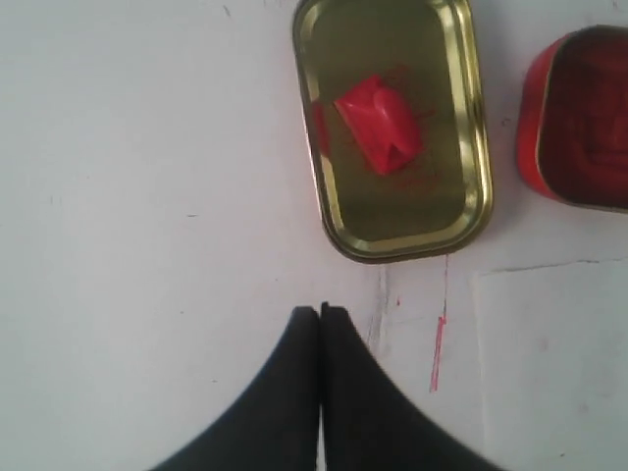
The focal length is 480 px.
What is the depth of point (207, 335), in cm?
24.3
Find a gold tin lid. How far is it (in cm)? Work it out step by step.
Pixel: (424, 210)
Edge pixels: (308, 136), (482, 112)
Apparent size = √((482 − 308)² + (136 − 112)²) = 176 px
Physical size ≈ 8.4 cm
Distance from the camera = focal length × physical size ÷ apparent size = 480 × 8.4 ÷ 176 = 22.9 cm
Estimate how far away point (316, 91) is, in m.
0.234
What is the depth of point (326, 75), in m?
0.234
